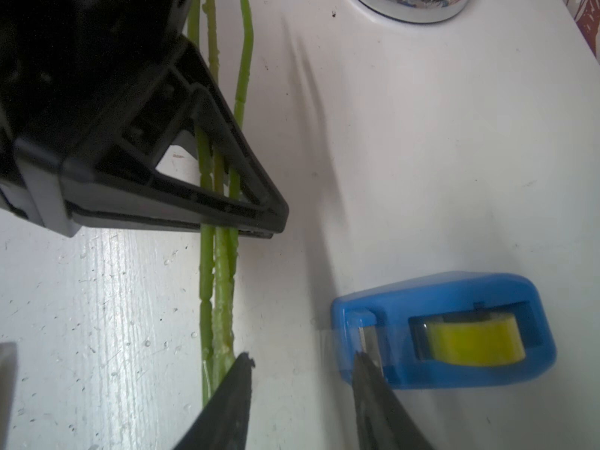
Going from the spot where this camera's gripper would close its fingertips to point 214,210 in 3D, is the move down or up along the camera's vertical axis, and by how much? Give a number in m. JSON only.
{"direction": "up", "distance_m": 0.055}

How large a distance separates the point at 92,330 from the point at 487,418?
271 mm

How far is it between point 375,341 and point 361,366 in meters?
0.056

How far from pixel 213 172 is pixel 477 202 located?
208 mm

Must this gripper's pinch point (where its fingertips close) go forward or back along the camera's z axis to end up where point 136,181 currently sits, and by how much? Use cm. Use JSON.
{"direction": "back", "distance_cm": 1.7}

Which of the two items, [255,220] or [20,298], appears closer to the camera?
[255,220]

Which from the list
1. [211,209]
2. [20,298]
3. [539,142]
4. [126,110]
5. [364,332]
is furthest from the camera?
[539,142]

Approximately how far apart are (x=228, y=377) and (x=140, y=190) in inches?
2.39

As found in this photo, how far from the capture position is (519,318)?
14.2 cm

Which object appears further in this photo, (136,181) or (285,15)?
(285,15)

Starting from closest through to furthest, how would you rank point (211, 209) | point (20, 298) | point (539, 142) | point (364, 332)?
point (211, 209), point (364, 332), point (20, 298), point (539, 142)

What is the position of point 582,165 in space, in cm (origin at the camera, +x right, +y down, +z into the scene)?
(25.6, -5.0, 22.3)

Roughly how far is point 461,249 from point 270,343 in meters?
0.160

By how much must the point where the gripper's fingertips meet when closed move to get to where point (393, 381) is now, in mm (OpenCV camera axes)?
(52, 34, 50)

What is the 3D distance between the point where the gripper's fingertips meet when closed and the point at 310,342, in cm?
8.3

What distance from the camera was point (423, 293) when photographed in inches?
5.91

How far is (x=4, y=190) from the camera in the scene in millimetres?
89

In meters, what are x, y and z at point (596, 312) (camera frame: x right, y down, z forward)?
(0.232, 0.064, 0.194)

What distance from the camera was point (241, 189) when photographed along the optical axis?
12.5 centimetres

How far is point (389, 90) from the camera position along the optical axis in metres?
0.224

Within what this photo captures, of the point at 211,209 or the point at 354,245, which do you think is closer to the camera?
the point at 211,209

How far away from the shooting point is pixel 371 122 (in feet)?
0.708

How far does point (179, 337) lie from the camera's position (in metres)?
0.169

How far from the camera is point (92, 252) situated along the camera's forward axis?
0.177 metres

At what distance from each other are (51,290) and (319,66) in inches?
10.16

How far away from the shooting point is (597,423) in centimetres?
17.6

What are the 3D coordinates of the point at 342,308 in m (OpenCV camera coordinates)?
(0.027, 0.049, 0.159)
